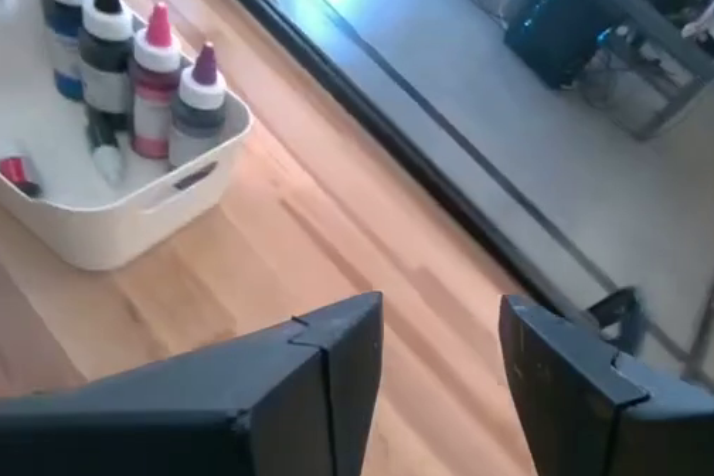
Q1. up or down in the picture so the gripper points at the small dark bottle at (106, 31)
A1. up

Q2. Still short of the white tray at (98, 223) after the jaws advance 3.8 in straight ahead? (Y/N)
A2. Y

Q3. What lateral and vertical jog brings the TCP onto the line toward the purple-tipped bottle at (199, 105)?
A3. 5.6 in left; 1.2 in up

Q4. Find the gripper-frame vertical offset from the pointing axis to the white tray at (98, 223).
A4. 1.1 in down

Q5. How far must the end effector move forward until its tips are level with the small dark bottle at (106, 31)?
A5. 9.0 in

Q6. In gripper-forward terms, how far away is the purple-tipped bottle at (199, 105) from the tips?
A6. 8.2 in

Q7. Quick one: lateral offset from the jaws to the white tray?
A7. 7.0 in left

